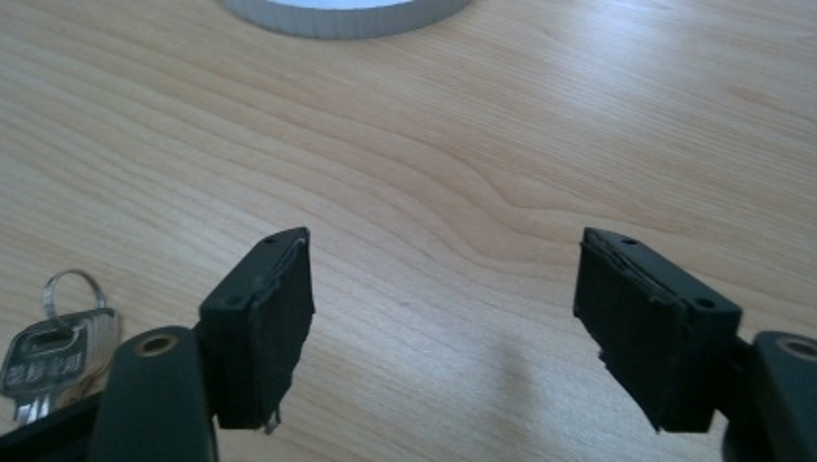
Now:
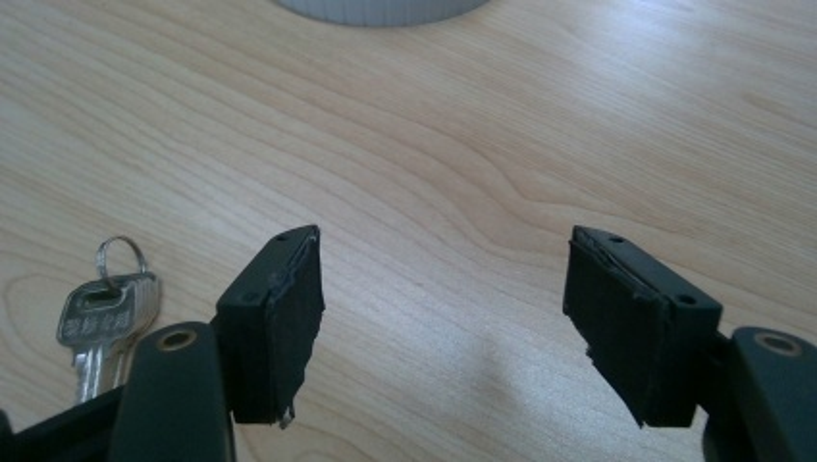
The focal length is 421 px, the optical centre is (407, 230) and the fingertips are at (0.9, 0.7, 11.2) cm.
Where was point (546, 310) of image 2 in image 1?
[543, 323]
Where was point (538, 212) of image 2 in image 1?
[527, 219]
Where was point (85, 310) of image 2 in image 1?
[31, 355]
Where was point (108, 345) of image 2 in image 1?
[57, 393]
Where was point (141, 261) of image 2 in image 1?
[99, 296]
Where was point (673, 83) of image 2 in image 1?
[656, 80]
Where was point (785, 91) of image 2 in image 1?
[771, 83]
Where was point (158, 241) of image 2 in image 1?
[119, 273]
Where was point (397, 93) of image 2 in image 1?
[373, 104]
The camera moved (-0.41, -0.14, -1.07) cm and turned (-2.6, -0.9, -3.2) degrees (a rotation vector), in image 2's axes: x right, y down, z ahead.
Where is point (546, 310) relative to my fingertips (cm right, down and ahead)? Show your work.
In image 1: (543, 323)
Lens distortion: small
With the camera's turn undone = (543, 323) rotated by (2.6, 0.9, 3.2) degrees = (544, 311)
Shift in x = 544 - 546 = -2 px, too small to triangulate
Depth by eye ≈ 14.7 cm
Right of the camera = (x - centre x) × depth / focal length = (546 - 407) × 14.7 / 421 = 4.9 cm
Down from the camera = (y - centre y) × depth / focal length = (310 - 230) × 14.7 / 421 = 2.8 cm
From the fingertips = (right, down, depth) - fingertips = (4.9, 2.8, 14.7) - (0.9, 0.7, 11.2) = (4.0, 2.1, 3.5) cm
Between the fingers? no
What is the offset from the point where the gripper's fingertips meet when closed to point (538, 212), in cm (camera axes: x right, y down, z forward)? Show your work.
In image 1: (527, 219)
Lens distortion: small
With the camera's turn undone = (527, 219) rotated by (2.6, 0.9, 3.2) degrees = (535, 207)
Shift in y = 207 - 212 = -5 px, too small to triangulate
Depth by eye ≈ 16.5 cm
Right of the camera = (x - centre x) × depth / focal length = (538 - 407) × 16.5 / 421 = 5.1 cm
Down from the camera = (y - centre y) × depth / focal length = (212 - 230) × 16.5 / 421 = -0.7 cm
From the fingertips = (right, down, depth) - fingertips = (5.1, -0.7, 16.5) - (0.9, 0.7, 11.2) = (4.2, -1.4, 5.3) cm
Between the fingers? no
